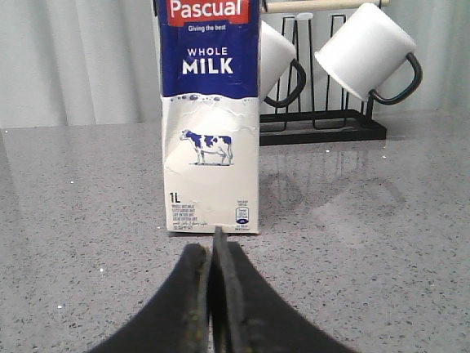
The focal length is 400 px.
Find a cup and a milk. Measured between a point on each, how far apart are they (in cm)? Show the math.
Cup: pixel (369, 46), depth ≈ 47.3 cm
Milk: pixel (207, 37), depth ≈ 26.9 cm
Offset in the image plane ≈ 19.8 cm
Depth offset = 47.3 − 26.9 = 20.4 cm
Distance = √(offset in the image plane² + depth offset²) = √(19.8² + 20.4²) = 28.4 cm
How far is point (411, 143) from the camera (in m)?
0.521
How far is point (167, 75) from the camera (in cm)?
27.9
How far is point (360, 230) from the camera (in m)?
0.323
